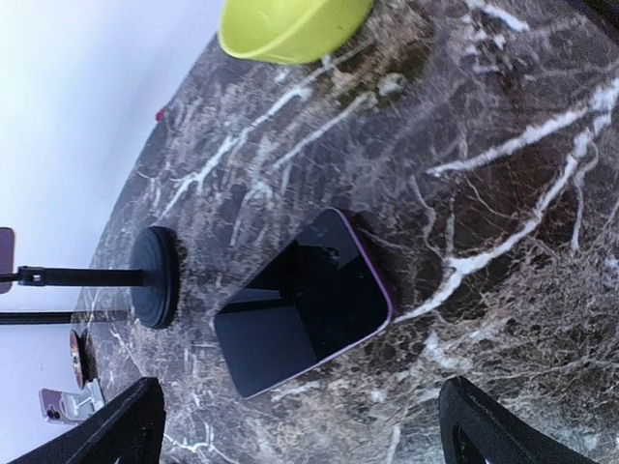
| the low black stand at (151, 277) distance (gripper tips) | 26cm. |
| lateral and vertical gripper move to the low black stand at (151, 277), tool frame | Left: 15cm / down: 9cm. |
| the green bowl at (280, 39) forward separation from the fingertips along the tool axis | 11cm. |
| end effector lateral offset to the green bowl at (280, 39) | Left: 1cm. |
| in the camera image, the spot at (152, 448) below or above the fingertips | Below. |
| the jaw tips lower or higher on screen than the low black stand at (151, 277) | Lower. |
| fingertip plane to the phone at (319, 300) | 8cm. |
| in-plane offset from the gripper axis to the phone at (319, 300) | Right: 1cm / down: 2cm. |
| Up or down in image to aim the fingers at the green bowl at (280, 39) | Up. |
